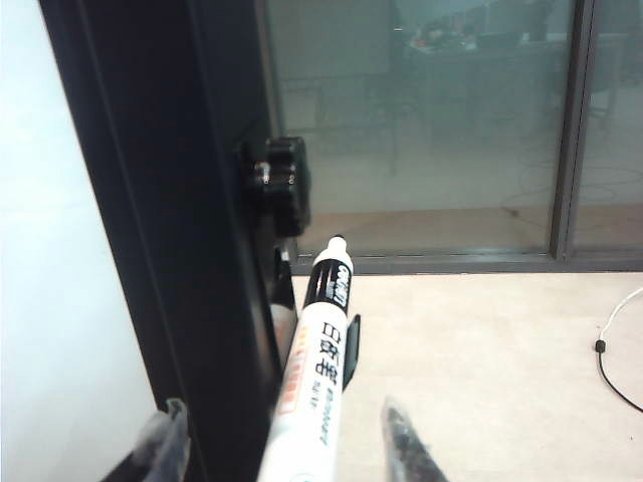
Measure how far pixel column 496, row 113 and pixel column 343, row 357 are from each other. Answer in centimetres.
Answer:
approximately 169.2 cm
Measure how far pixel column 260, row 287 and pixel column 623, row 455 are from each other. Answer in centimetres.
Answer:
approximately 128.5 cm
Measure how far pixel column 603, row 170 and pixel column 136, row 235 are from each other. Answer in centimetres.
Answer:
approximately 188.6 cm
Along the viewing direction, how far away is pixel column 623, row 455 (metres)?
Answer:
approximately 1.056 m
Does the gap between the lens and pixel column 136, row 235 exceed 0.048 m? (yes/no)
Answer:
yes
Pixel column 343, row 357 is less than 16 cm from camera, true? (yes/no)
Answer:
yes
